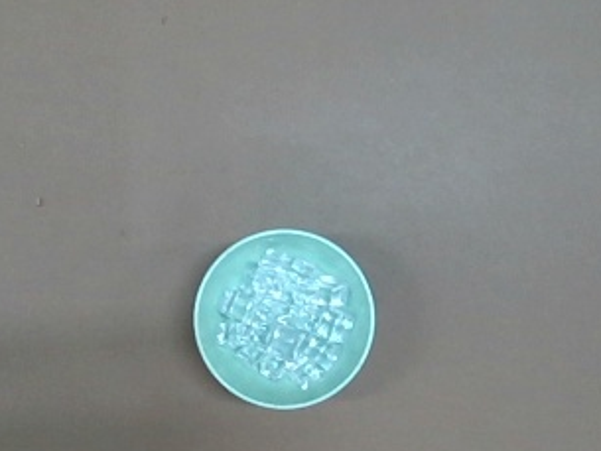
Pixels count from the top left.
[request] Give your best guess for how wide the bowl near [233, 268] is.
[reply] Roughly 5.4in
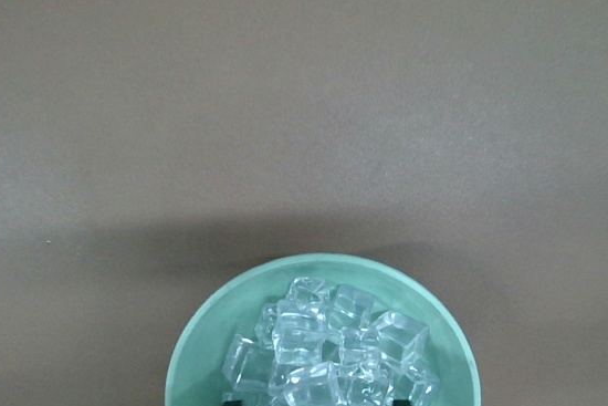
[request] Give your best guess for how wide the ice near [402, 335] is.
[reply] Roughly 0.9in
